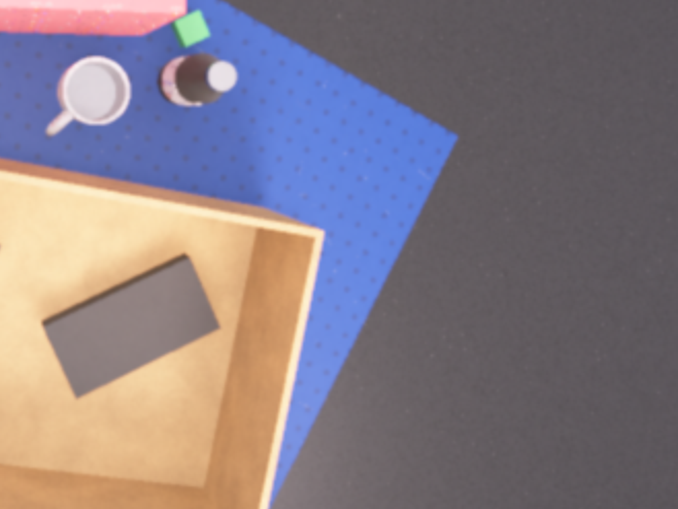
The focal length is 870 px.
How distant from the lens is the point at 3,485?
3.433 ft

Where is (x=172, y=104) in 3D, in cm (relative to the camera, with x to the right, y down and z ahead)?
(-21.7, -19.7, 111.1)

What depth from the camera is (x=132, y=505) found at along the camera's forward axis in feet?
3.590

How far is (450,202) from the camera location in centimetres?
197.8

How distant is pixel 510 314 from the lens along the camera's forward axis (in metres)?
2.077

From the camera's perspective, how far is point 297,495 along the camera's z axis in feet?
6.422

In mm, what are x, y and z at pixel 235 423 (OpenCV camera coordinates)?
(-134, 215, 1131)

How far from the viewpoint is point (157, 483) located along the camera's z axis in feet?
3.886

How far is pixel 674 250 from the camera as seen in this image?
2209 millimetres

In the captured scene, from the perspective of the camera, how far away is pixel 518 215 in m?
2.044
